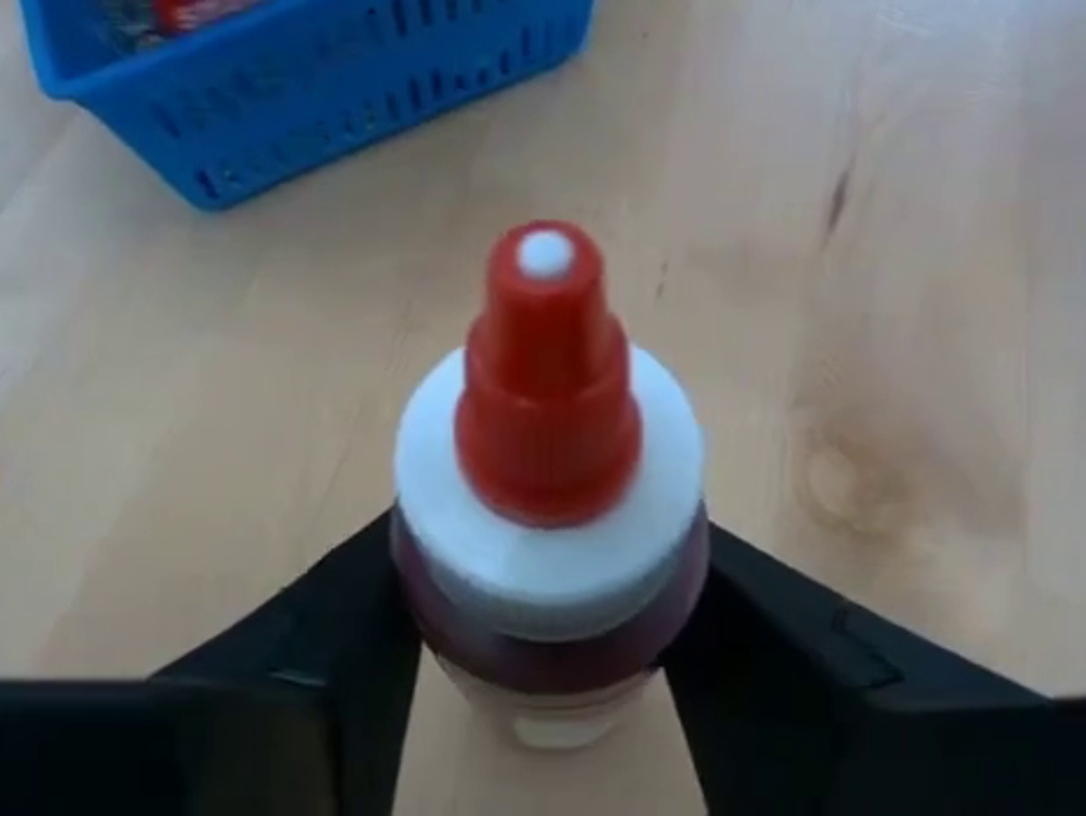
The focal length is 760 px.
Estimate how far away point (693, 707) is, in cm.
8.7
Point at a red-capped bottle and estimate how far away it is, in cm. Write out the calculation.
Pixel: (553, 532)
Endpoints: (397, 484), (700, 484)
Size in the image = 700 - 397 = 303 px
Actual size: about 2.8 cm
Depth = focal length * actual size / size in the image = 760 * 2.8 / 303 = 7.0 cm
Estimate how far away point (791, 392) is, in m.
0.170
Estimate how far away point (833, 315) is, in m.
0.178
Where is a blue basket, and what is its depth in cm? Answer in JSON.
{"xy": [334, 66], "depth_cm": 19.3}
